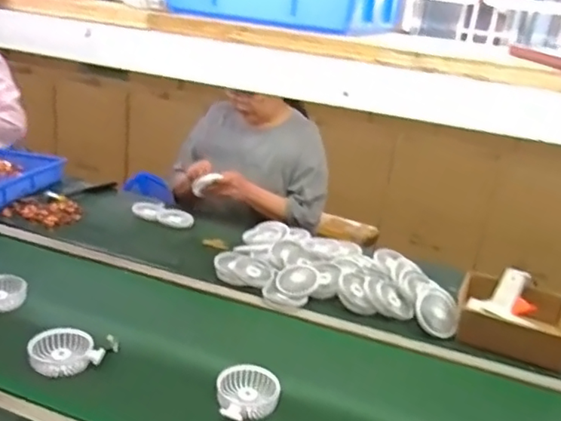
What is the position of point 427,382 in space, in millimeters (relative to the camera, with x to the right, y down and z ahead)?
(250, 293, 959)

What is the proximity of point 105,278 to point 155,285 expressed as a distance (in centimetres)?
9.9

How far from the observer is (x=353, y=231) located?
2010 millimetres

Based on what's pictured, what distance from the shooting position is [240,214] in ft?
5.204

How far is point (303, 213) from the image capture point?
1555mm

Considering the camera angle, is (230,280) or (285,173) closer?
(230,280)

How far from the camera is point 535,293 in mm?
1183

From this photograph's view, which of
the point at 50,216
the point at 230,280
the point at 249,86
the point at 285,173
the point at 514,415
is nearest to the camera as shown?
the point at 249,86

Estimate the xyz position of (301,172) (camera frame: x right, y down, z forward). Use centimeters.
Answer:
(5.9, -10.5, 154.5)

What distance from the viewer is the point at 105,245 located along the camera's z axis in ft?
4.199

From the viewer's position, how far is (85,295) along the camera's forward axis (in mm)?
1033

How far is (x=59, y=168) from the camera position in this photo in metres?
1.592

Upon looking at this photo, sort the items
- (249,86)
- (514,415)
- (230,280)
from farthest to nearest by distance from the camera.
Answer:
(230,280)
(514,415)
(249,86)

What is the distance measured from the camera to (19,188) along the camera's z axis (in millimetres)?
1431

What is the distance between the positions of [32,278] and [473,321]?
0.812 meters

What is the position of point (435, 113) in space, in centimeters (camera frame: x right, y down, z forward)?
(13.8, -8.6, 49.9)

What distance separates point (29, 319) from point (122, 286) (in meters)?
0.166

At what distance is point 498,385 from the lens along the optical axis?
928 mm

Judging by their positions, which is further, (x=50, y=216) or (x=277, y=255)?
(x=50, y=216)

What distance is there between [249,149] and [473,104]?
109.9cm

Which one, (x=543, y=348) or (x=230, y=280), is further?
(x=230, y=280)

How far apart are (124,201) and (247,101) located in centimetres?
43.7

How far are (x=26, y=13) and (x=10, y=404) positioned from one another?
1.718 ft
